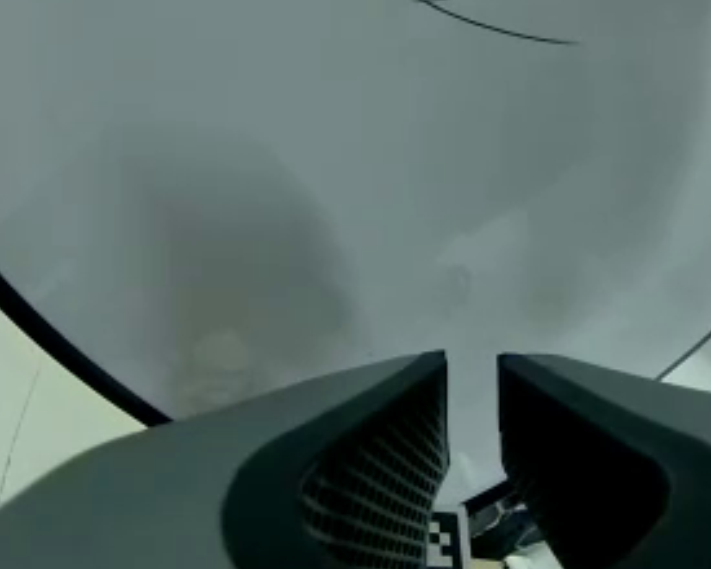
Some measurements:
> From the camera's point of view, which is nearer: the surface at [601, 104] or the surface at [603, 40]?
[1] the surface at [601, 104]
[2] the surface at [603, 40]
2
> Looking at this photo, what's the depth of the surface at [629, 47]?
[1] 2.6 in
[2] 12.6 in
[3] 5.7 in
3
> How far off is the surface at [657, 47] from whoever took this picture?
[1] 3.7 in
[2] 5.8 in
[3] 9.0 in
2
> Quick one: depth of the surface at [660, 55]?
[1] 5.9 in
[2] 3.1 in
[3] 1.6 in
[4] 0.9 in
1
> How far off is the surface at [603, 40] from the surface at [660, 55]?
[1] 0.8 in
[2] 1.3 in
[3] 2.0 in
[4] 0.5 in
3
